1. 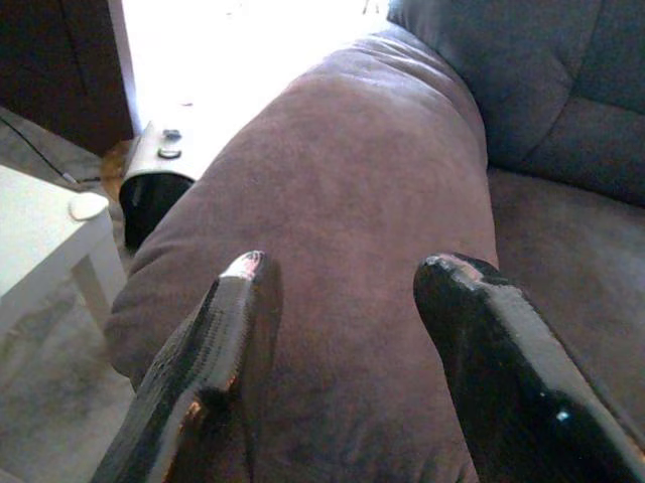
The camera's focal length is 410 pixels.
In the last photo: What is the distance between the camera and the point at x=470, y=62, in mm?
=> 559 mm
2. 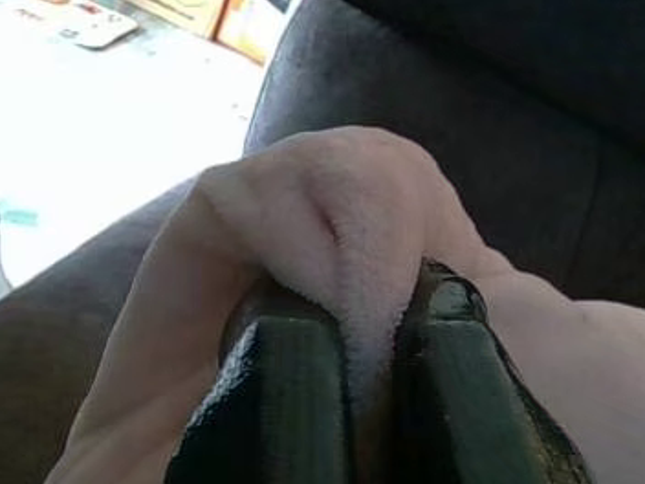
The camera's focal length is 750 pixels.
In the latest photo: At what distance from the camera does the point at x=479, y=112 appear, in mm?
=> 577 mm
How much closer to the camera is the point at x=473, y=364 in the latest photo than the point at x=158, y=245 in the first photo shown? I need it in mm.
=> 170 mm
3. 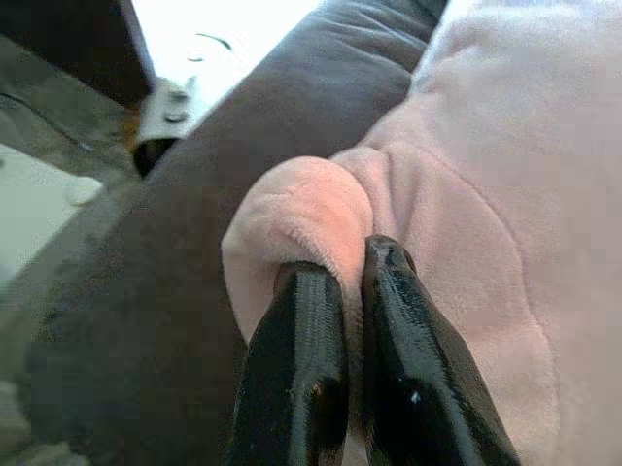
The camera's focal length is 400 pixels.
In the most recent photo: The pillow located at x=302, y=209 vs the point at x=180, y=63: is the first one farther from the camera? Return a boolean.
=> false
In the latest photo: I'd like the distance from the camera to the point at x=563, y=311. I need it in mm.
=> 99 mm
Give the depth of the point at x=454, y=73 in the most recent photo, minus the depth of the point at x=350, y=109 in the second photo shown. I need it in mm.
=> -445 mm
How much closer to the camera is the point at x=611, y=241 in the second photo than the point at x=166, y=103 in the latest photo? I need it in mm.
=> 258 mm
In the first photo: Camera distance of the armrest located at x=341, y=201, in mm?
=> 274 mm
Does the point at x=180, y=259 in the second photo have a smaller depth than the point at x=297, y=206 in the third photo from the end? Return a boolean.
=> true
